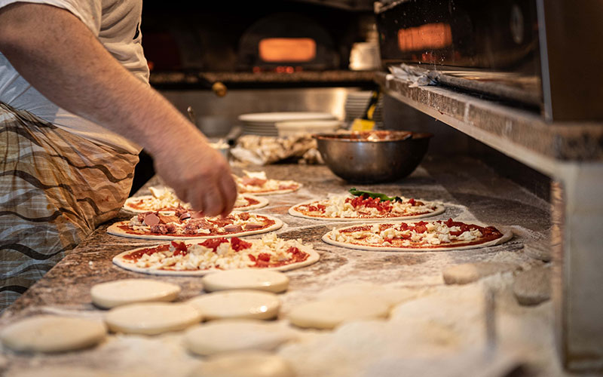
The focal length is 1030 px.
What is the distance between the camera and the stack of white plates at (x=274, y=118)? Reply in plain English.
It's about 313 centimetres away.
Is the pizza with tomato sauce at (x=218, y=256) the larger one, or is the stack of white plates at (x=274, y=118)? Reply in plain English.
bigger is the pizza with tomato sauce
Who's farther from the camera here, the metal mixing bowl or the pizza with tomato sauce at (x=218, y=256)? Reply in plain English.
The metal mixing bowl is more distant.
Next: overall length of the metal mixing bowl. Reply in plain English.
Somewhere around 24 centimetres.
